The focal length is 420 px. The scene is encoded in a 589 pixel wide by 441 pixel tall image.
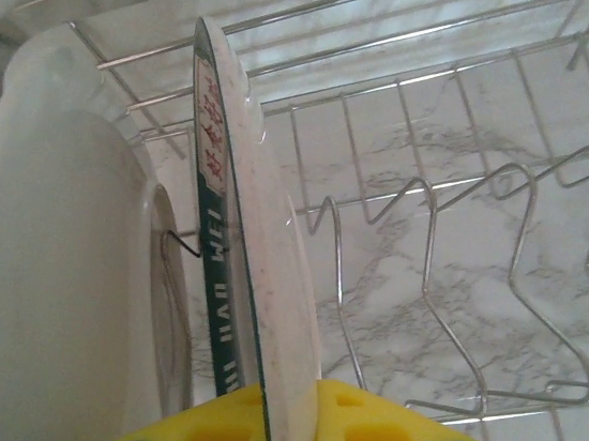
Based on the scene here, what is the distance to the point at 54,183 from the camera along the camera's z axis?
3.50 inches

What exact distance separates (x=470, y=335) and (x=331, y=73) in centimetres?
16.3

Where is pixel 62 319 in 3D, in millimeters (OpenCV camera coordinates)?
(-47, 20, 84)

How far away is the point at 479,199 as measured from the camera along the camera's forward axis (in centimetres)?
22.9

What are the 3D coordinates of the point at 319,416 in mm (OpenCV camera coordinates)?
(4, 34, 71)

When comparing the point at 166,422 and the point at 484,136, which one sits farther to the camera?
the point at 484,136

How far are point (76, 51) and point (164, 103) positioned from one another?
52mm

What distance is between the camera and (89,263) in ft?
0.32

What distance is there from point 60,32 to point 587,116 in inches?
10.44

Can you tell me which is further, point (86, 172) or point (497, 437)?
point (497, 437)

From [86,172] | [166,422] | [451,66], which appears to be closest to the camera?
[166,422]

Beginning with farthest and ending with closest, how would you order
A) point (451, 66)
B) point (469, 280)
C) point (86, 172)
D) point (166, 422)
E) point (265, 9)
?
1. point (451, 66)
2. point (469, 280)
3. point (265, 9)
4. point (86, 172)
5. point (166, 422)

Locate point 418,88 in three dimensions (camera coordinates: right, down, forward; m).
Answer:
(0.073, -0.078, 0.251)

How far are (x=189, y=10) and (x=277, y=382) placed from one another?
0.591 ft

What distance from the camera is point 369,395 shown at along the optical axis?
8.0 cm

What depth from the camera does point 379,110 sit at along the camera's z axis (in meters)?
0.25

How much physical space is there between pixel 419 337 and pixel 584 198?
0.11m

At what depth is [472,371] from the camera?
209mm

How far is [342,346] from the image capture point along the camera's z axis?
0.22 metres

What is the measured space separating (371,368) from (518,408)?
0.07 meters

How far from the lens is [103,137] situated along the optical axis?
4.47 inches

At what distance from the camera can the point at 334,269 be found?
9.26 inches

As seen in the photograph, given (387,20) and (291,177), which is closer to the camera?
(387,20)
